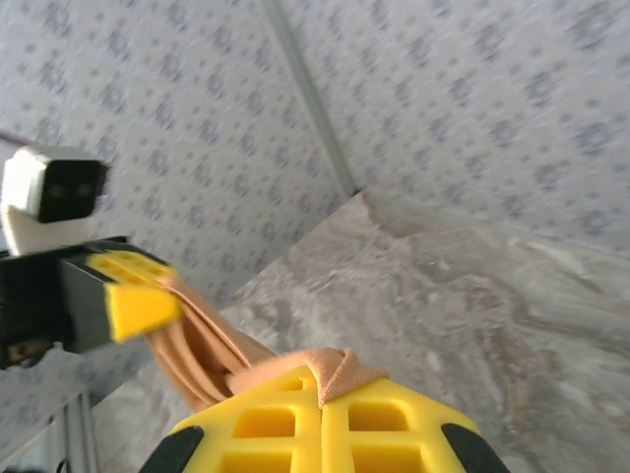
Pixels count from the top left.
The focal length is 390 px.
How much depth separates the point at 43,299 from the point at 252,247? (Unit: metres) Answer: 0.653 m
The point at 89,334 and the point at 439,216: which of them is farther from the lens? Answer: The point at 439,216
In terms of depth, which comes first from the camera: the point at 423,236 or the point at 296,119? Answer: The point at 423,236
